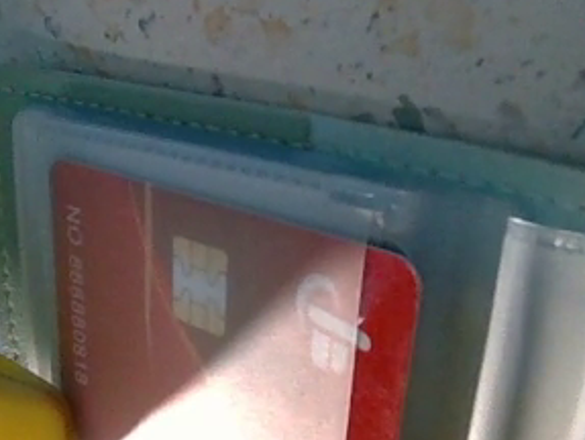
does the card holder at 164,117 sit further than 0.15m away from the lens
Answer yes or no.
no
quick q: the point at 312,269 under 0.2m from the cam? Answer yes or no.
yes
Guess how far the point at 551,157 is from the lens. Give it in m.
0.077
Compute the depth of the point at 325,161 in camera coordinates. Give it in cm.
8.5
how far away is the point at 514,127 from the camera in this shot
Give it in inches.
3.1
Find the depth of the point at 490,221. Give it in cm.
7.4
